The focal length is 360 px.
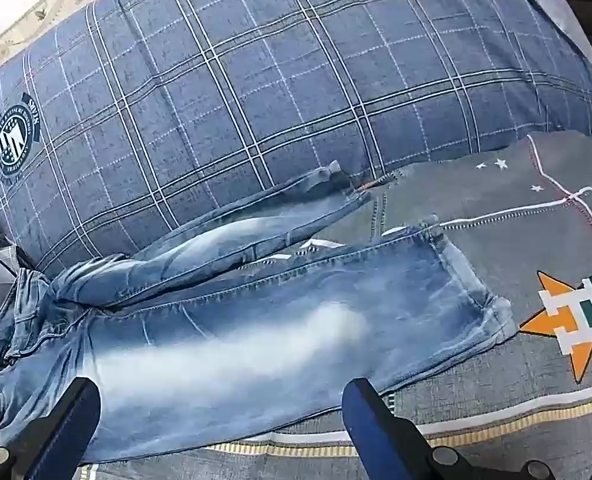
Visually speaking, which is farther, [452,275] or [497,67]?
[497,67]

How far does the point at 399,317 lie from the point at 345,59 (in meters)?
0.340

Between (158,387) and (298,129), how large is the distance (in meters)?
0.348

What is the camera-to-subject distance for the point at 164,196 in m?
0.486

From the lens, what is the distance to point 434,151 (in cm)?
45.5

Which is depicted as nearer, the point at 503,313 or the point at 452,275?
the point at 503,313

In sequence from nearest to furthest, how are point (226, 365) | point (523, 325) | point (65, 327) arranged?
point (523, 325) < point (226, 365) < point (65, 327)

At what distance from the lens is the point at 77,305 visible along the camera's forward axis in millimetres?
370

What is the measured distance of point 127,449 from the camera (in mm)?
213

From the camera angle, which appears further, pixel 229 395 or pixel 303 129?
pixel 303 129

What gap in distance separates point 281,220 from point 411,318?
22.7cm

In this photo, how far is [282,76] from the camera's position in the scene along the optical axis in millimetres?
442

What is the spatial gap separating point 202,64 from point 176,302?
32.1 centimetres

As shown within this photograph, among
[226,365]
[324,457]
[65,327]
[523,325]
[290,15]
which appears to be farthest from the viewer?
[290,15]

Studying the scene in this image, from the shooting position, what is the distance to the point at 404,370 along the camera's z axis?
8.67 inches

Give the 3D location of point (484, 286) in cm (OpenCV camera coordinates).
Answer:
(14.8, 3.1, 25.3)

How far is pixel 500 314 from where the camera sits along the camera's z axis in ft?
0.752

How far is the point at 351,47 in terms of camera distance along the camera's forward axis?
0.427 m

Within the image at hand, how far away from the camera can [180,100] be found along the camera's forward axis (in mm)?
454

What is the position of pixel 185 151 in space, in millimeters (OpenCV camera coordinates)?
(-146, -123, 469)

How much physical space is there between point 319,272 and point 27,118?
537 millimetres

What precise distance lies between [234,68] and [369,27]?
19.0 centimetres

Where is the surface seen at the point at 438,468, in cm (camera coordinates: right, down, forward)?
(3.5, 4.9, 6.6)
